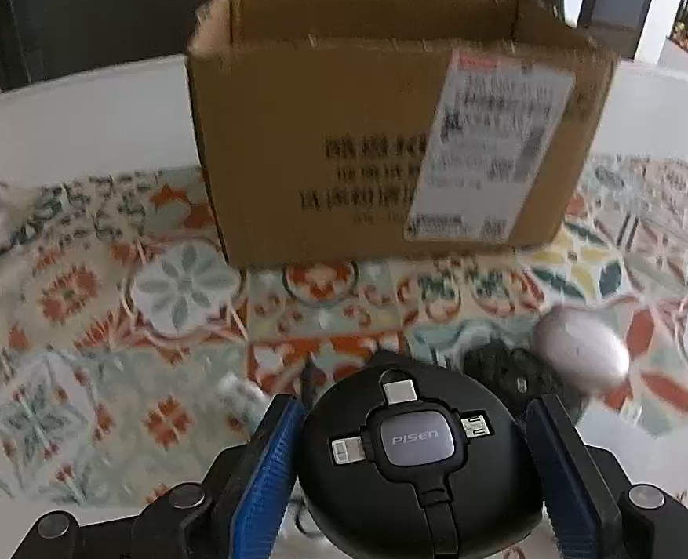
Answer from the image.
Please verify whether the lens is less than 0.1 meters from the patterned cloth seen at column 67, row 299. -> no
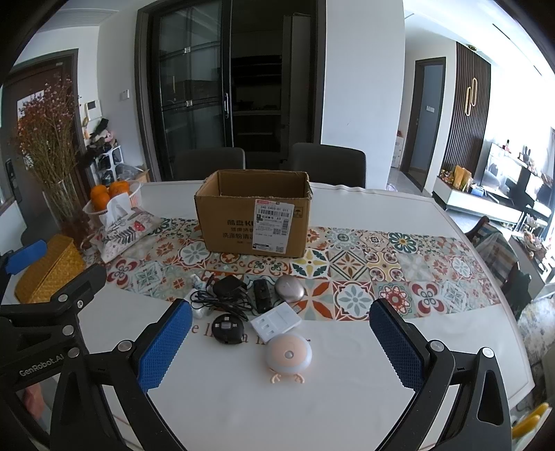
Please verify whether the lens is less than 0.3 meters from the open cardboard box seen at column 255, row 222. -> no
